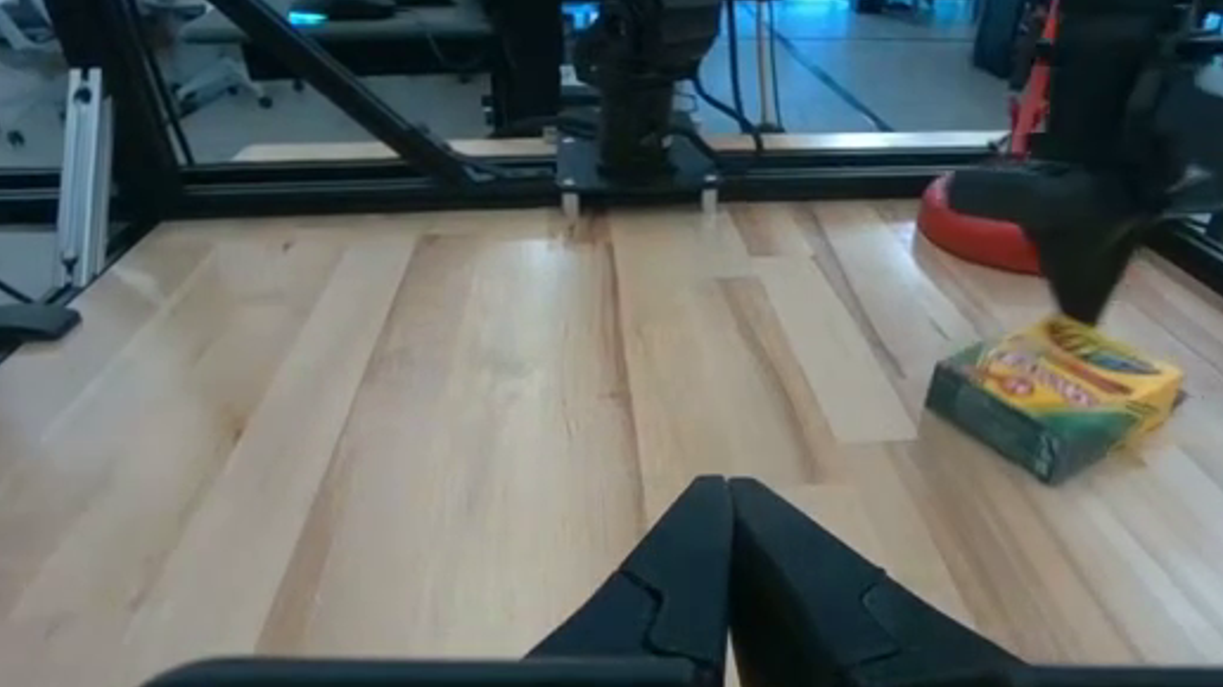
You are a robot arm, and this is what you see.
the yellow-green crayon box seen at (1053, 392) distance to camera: 35 centimeters.
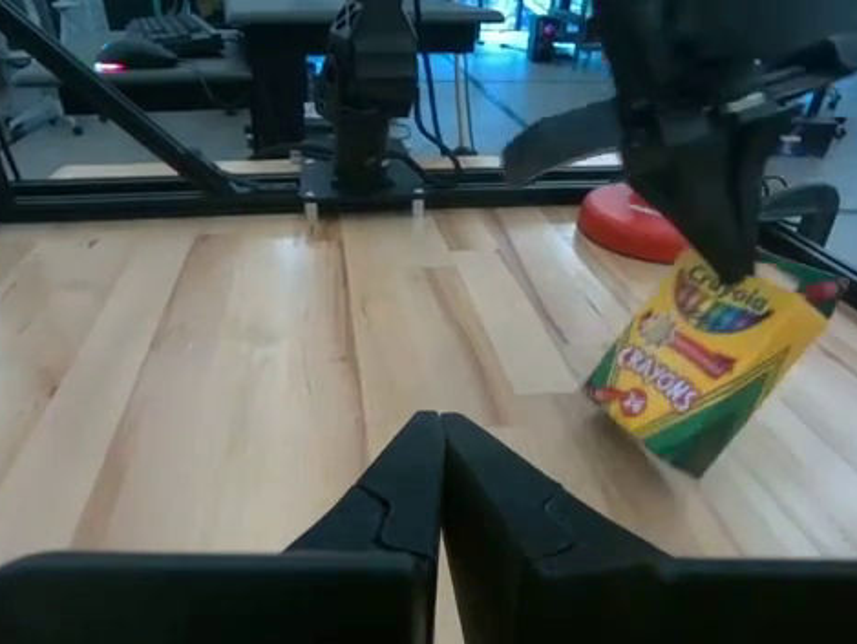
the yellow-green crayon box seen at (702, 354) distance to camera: 28 centimeters.
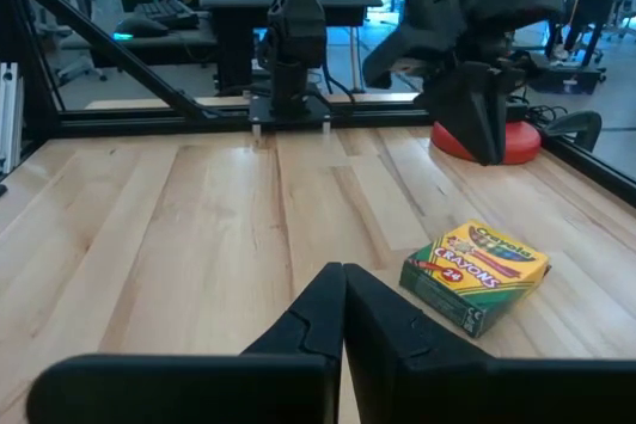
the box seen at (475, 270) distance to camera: 30 centimeters.
